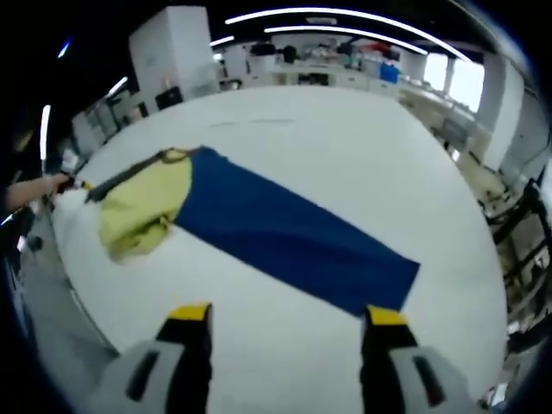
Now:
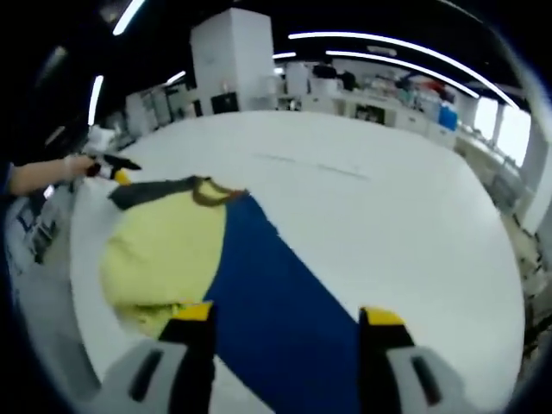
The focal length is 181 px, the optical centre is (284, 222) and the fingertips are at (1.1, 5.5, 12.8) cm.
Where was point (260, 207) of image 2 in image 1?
[218, 153]
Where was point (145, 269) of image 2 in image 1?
[135, 209]
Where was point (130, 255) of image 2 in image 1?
[122, 206]
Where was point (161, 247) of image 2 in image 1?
[145, 196]
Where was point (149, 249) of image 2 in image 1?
[135, 198]
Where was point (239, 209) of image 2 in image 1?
[201, 157]
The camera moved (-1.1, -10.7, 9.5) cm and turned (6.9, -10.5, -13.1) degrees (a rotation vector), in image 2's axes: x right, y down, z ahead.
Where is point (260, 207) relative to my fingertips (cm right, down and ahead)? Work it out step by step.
Match in image 1: (218, 153)
Lens distortion: too large to triangulate
Depth by eye ~ 27.7 cm
Right of the camera = (x - centre x) * depth / focal length = (260 - 284) * 27.7 / 181 = -3.7 cm
Down from the camera = (y - centre y) * depth / focal length = (207 - 222) * 27.7 / 181 = -2.3 cm
From the fingertips = (right, down, depth) - fingertips = (-3.7, -2.3, 27.7) - (1.1, 5.5, 12.8) = (-4.8, -7.8, 14.9) cm
Would the fingertips close on that exact spot? no
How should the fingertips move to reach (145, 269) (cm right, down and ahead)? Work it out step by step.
Match in image 1: (135, 209)
Lens distortion: too large to triangulate
Depth by eye ~ 18.1 cm
Right of the camera ~ -18.2 cm
Down from the camera ~ 6.1 cm
From the fingertips = (right, down, depth) - fingertips = (-18.2, 6.1, 18.1) - (1.1, 5.5, 12.8) = (-19.3, 0.6, 5.3) cm
Would the fingertips close on that exact spot? no
